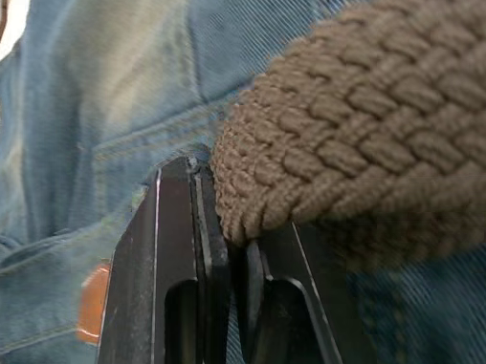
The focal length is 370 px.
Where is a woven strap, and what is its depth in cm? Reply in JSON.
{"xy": [364, 135], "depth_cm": 5.6}
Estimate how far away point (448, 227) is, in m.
0.063
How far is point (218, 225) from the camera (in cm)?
6.6
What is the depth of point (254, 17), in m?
0.111
